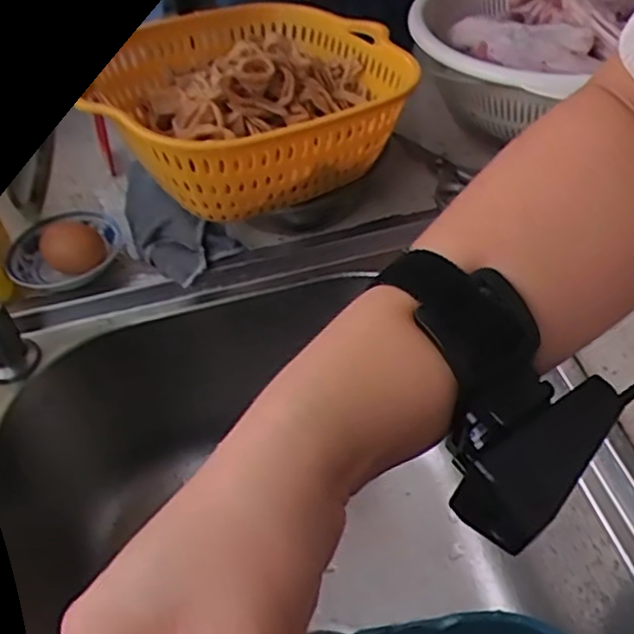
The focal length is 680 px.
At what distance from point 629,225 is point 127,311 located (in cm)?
40.9

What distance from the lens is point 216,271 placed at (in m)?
0.556

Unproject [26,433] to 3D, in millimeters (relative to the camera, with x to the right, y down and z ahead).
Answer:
(-222, 89, 517)

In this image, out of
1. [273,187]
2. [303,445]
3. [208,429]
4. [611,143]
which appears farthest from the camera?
[208,429]

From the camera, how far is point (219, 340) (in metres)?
0.592

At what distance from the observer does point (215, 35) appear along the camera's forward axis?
0.615m

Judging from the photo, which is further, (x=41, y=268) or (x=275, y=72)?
(x=41, y=268)

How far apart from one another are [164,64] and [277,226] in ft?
0.544

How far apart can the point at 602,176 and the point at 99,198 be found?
553mm

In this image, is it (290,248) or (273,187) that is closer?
(273,187)

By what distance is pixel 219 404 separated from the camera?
0.650m

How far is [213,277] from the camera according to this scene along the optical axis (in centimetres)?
55.6

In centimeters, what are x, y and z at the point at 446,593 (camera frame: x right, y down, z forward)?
(11.2, 23.8, 58.3)

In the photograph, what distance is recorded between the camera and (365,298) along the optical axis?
9.51 inches

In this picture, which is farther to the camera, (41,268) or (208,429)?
(208,429)

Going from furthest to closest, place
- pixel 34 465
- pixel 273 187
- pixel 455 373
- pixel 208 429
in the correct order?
pixel 208 429
pixel 34 465
pixel 273 187
pixel 455 373

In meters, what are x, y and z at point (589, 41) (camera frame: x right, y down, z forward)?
(0.227, -0.230, 0.564)

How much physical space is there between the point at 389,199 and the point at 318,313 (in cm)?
11.9

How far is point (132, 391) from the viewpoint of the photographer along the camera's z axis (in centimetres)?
60.2

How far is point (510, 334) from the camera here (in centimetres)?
22.7

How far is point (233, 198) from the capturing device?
47.0cm

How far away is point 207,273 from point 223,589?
39.2 centimetres

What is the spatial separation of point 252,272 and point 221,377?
12.0 centimetres
